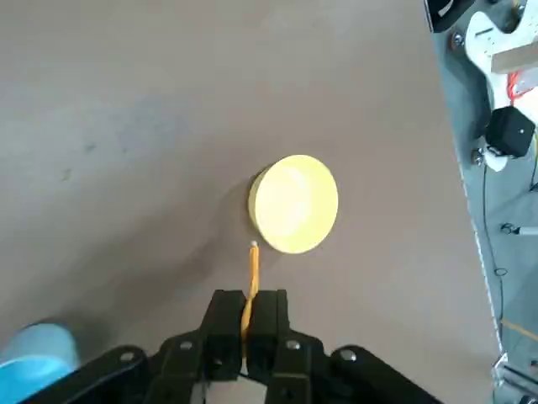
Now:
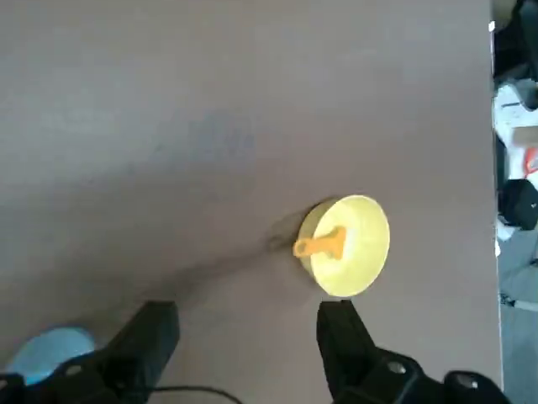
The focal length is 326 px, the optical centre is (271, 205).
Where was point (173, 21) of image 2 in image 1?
[73, 23]
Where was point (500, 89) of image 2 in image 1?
[471, 18]
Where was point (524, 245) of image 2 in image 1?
[523, 172]
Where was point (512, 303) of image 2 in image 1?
[516, 231]
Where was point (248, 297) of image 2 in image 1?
[210, 267]
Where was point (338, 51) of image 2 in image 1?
[251, 18]
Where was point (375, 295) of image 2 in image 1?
[339, 246]
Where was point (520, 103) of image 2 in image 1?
[494, 27]
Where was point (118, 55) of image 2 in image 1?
[26, 66]
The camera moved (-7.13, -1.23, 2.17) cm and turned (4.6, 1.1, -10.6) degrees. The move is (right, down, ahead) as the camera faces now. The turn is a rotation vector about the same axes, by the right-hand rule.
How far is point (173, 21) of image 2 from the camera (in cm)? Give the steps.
Same point in image 1: (73, 23)
Lens distortion: small
Corrected for the turn = (73, 23) rotated by (-4.6, -1.1, 10.6) degrees = (107, 22)
Parallax in x = 107 - 173 = -66 px
Pixels from centre = 107 - 271 = -164 px
Depth = (focal length · move right - pixels from centre · move ahead) / parallax = (326 · (-7.13) - (-164) · 2.17) / (-66) = (-2324.38 - (-355.88)) / (-66) = -1968.5 / (-66) = 29.8 cm
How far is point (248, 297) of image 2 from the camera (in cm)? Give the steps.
Same point in image 1: (210, 267)
Lens distortion: small
Corrected for the turn = (210, 267) rotated by (-4.6, -1.1, 10.6) degrees = (189, 282)
Parallax in x = 189 - 248 = -59 px
Pixels from centre = 189 - 271 = -82 px
Depth = (focal length · move right - pixels from centre · move ahead) / parallax = (326 · (-7.13) - (-82) · 2.17) / (-59) = (-2324.38 - (-177.94)) / (-59) = -2146.44 / (-59) = 36.4 cm
